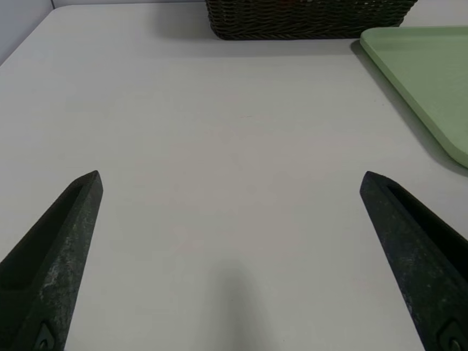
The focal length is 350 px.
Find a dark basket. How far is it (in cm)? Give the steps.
Location: (311, 20)
Edge pixels: (208, 19), (403, 19)
Span in the image = 403 - 208 = 195 px
Actual span: about 23.2 cm
Depth = focal length * actual span / span in the image = 350 * 23.2 / 195 = 41.6 cm
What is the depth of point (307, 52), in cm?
40.7
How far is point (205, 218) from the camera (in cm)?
23.5
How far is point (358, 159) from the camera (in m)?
0.271
